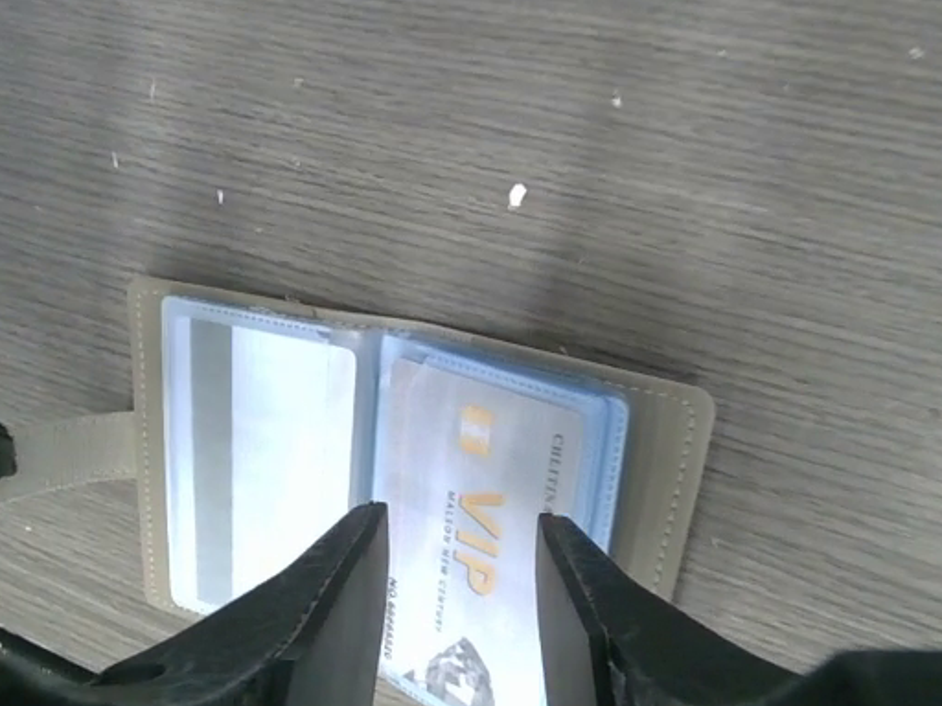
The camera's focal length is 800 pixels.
Measured at the fingertips, my distance to the grey-olive bifold card holder located at (x=317, y=410) is 2.7in.
Lining my fingers up with the pale credit card located at (x=479, y=444) takes a sideways move of 0.2in right.
The distance between the lens and the pale credit card located at (x=479, y=444) is 7.1in.
